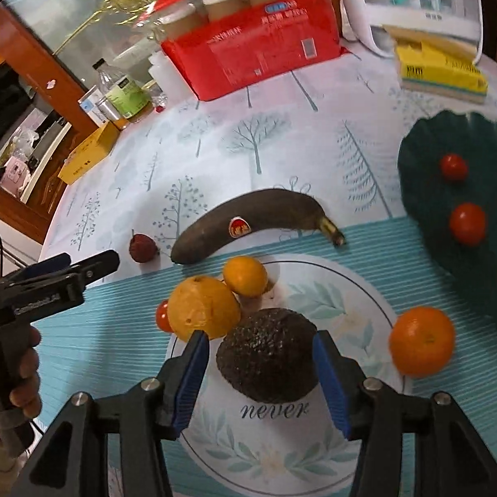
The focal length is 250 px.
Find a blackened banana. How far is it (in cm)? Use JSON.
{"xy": [249, 213], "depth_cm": 19.9}
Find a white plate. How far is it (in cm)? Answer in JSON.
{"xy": [278, 453], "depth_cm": 14.7}
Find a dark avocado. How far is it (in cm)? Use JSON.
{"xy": [264, 355], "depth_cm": 12.5}
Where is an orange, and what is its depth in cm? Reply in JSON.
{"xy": [422, 339], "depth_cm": 11.7}
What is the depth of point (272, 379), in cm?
12.3
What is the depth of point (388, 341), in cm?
15.4
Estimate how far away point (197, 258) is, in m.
0.225
